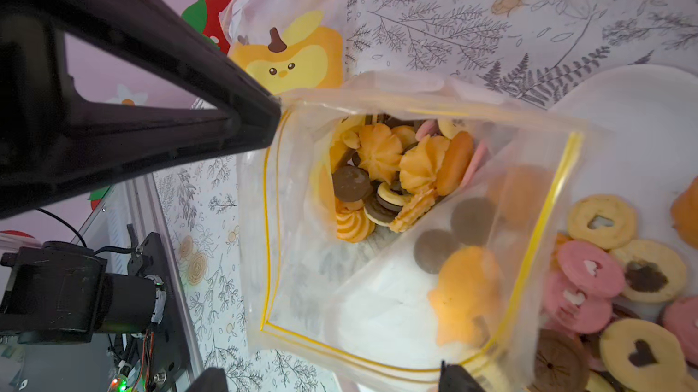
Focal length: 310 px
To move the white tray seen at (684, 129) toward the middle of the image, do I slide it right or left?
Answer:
left
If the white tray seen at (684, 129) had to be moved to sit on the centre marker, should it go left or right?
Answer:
left
